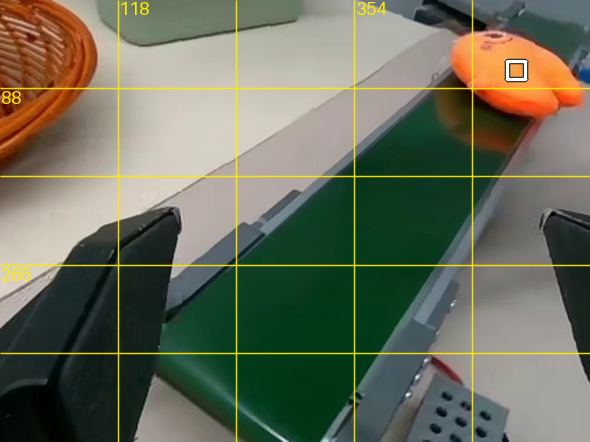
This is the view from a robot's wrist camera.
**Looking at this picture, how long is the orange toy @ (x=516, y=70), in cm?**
10.5

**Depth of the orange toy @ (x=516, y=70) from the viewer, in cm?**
40.7

